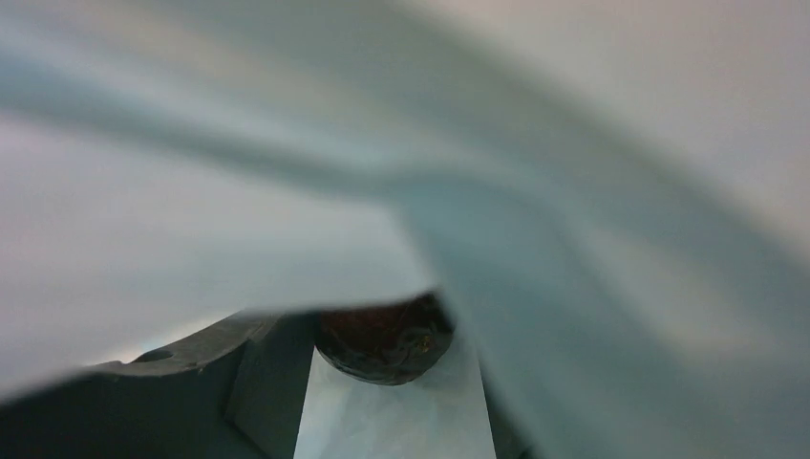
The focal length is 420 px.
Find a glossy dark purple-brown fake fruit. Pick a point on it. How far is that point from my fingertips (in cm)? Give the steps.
Where the fingertips would meet: pixel (393, 280), depth ≈ 14.9 cm
Glossy dark purple-brown fake fruit: pixel (386, 341), depth ≈ 12.6 cm
Ahead = object depth - fingertip depth = 12.6 - 14.9 = -2.3 cm
Right of the fingertips ≈ -0.2 cm
Down from the fingertips ≈ 1.6 cm
Straight-line distance = √(ahead² + right² + down²) = √((-2.3)² + (-0.2)² + 1.6²) = 2.8 cm
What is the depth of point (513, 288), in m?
0.155
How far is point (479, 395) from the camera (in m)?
0.156
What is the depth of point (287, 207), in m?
0.174
